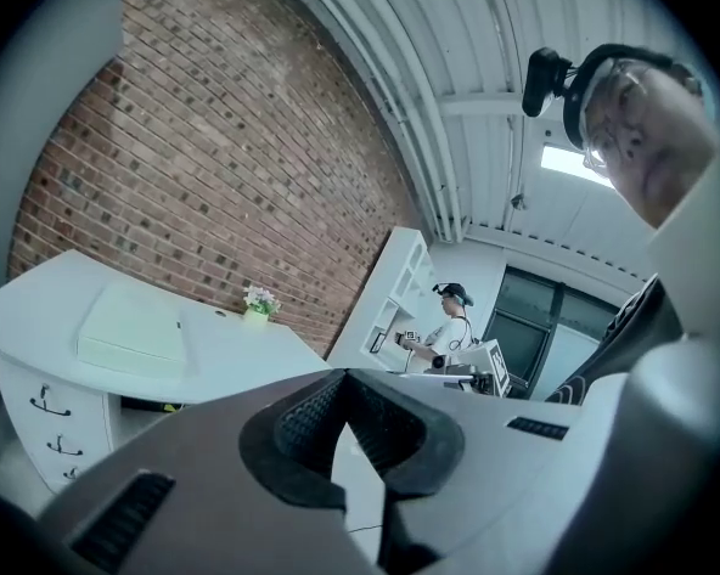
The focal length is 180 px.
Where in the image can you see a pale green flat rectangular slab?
(133,328)

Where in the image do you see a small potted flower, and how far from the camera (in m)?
[258,302], 0.828 m

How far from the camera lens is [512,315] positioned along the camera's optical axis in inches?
88.55

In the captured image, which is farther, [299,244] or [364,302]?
[364,302]

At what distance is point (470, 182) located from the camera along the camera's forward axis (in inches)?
74.14

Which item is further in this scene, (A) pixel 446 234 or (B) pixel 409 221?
(A) pixel 446 234

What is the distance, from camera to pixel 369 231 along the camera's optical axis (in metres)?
1.56

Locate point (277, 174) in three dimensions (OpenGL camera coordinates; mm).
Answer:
(-430, 599, -814)

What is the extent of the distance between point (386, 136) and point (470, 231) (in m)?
2.00

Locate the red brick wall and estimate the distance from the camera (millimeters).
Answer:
(206, 174), 562 millimeters

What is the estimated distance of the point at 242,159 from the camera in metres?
0.66

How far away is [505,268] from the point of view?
2.29 m

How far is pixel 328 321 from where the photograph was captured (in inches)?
60.64

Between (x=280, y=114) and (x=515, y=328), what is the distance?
133.38 inches

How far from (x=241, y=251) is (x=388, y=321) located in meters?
1.33

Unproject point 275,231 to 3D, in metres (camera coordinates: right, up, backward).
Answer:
(-0.468, 0.310, -0.927)

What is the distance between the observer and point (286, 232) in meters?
0.98

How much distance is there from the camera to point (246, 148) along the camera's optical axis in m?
0.64

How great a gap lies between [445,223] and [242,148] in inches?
92.28

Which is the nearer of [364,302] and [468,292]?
[364,302]
